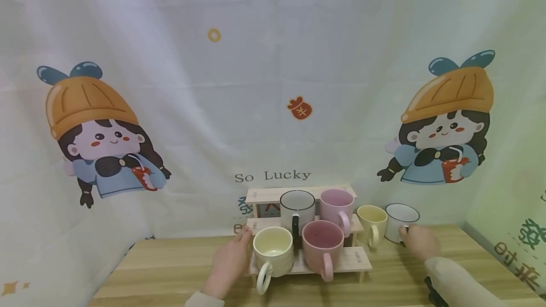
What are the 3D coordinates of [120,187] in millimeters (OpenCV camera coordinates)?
(-437, 108, 605)

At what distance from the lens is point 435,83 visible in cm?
48.5

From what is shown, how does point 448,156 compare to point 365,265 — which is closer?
point 365,265

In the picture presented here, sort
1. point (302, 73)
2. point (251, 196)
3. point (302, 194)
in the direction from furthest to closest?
1. point (251, 196)
2. point (302, 194)
3. point (302, 73)

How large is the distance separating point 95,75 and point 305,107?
0.474 metres

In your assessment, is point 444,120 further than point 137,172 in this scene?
No

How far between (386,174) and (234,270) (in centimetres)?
45.7

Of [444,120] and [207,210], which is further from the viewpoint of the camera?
[207,210]

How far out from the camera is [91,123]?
531mm

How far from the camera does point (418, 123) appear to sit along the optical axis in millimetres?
525

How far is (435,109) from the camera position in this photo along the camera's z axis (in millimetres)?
507

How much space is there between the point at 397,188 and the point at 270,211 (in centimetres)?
37.5

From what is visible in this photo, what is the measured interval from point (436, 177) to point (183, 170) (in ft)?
2.258

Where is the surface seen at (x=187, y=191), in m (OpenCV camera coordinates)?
(-0.262, 0.123, 0.627)

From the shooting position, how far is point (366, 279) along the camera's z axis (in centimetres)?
52.9

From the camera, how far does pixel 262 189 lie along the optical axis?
63.7cm

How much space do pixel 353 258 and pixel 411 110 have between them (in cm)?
41.3

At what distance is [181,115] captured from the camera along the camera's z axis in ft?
1.703

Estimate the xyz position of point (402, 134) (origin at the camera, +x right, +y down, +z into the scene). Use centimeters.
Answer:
(30.3, -5.0, 54.6)

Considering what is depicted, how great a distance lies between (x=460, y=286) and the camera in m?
0.373

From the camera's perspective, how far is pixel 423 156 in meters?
0.582

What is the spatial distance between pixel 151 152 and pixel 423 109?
0.673 metres

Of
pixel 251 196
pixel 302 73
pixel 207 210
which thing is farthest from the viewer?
pixel 207 210
